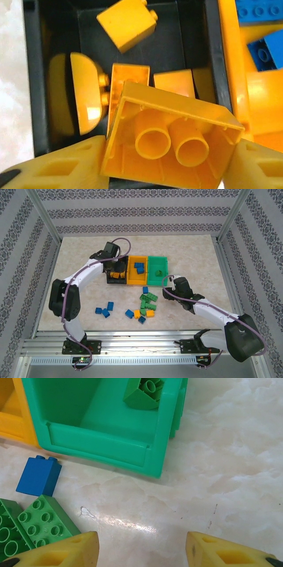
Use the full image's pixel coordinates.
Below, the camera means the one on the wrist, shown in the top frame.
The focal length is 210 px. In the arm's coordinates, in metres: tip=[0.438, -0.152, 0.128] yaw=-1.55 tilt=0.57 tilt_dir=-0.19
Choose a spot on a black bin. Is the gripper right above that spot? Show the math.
Black bin: at (29, 49)
Where the gripper would land: (166, 148)
Error right in the image ≈ -0.077 m
Error up in the image ≈ 0.050 m
Image right, in the arm's axes = (cos(yaw), sin(yaw)) = (cos(-1.55), sin(-1.55)) = (0.021, -1.000)
Image up, in the arm's axes = (-sin(yaw), cos(yaw)) = (1.000, 0.021)
Move = error right * image right + error up * image up = -0.077 * (0.021, -1.000) + 0.050 * (1.000, 0.021) = (0.048, 0.078) m
Target = tip + move = (0.438, -0.152) + (0.048, 0.078) = (0.486, -0.074) m
Length of the move = sqrt(0.048^2 + 0.078^2) = 0.092 m
Lined up (within 0.02 m)? 0.092 >= 0.02, so no
